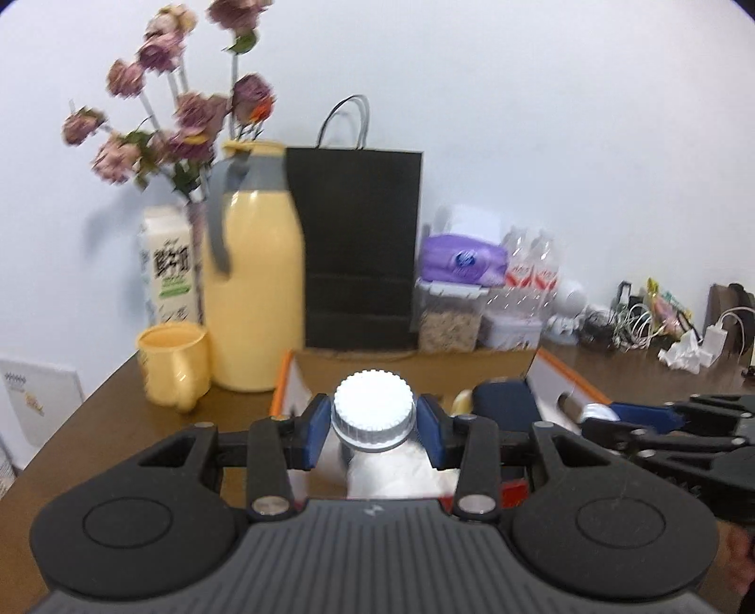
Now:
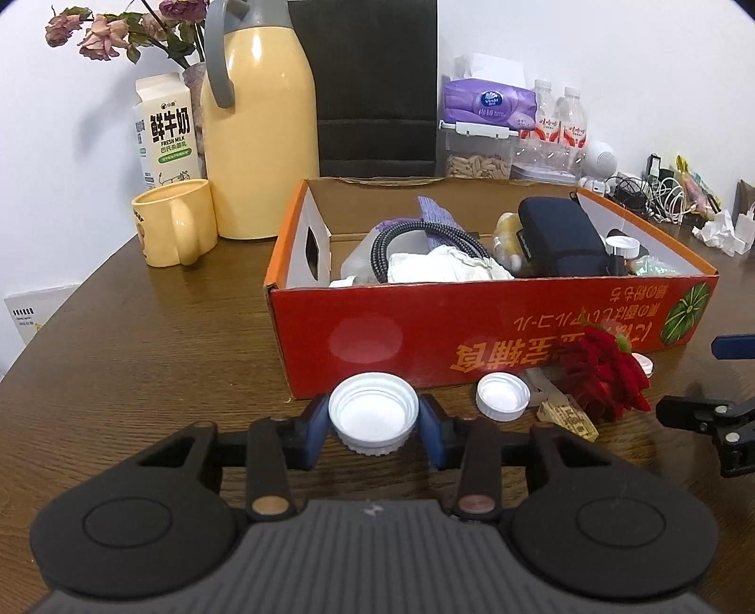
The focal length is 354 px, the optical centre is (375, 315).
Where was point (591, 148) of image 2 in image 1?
[562, 287]
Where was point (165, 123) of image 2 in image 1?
[168, 260]
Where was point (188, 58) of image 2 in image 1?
[191, 193]
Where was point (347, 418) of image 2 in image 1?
hidden
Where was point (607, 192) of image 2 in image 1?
[575, 328]
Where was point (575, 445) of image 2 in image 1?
on the gripper
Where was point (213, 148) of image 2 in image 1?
[211, 302]
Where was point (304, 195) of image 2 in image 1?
[290, 365]
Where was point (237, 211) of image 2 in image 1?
[230, 361]
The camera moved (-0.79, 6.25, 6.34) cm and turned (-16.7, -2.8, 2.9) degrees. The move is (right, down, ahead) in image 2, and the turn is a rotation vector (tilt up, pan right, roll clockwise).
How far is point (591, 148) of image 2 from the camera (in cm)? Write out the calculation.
Match in image 1: (562, 287)
Lens distortion: too large to triangulate
Estimated depth ≈ 53.7 cm
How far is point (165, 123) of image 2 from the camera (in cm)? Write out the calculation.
Match in image 1: (168, 260)
Lens distortion: too large to triangulate
Estimated depth ≈ 36.1 cm
